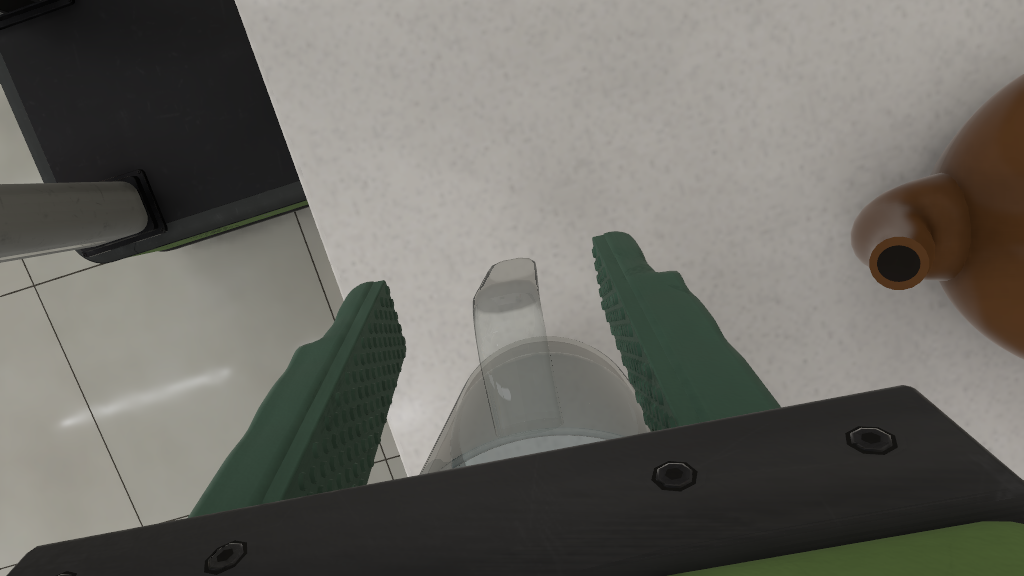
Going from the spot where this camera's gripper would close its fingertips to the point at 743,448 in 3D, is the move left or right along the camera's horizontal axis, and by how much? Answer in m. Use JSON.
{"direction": "right", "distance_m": 0.030}

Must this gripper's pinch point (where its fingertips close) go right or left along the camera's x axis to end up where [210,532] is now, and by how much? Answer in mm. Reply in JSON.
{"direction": "left", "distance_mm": 31}

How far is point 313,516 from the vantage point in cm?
7.3

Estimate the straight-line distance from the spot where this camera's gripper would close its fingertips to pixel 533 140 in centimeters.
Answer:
15.0

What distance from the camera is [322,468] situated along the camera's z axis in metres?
0.112

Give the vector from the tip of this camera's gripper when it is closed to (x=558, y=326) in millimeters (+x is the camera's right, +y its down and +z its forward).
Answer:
(29, 18, 146)

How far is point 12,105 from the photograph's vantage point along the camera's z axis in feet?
3.106

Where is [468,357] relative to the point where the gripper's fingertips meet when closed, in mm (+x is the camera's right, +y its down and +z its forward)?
(-19, 35, 150)

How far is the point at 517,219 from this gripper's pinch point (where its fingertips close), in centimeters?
14.1

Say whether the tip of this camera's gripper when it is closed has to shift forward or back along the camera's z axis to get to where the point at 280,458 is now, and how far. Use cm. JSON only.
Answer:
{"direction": "back", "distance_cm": 8.0}

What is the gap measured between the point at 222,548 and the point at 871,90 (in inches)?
13.38

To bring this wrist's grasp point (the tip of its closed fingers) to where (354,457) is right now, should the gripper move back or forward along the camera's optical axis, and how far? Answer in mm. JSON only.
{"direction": "back", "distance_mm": 58}

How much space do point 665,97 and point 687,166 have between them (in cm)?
3.6

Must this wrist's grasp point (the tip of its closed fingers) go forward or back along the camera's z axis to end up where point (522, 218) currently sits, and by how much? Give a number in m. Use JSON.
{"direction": "forward", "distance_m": 0.136}

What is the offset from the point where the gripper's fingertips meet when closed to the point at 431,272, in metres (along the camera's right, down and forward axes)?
(-0.038, -0.010, 0.142)

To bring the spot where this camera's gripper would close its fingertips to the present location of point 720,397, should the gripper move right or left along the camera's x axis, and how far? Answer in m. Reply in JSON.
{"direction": "right", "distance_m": 0.036}

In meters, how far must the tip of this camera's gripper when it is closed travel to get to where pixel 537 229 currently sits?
0.141

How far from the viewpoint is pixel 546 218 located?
0.321 meters

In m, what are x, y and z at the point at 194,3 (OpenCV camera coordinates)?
(-0.464, -0.415, 0.911)

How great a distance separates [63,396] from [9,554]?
407 mm
